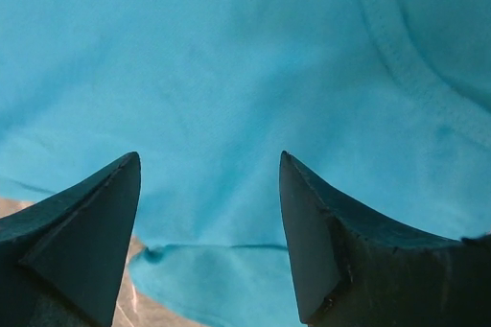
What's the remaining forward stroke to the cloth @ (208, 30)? 3.0 in.
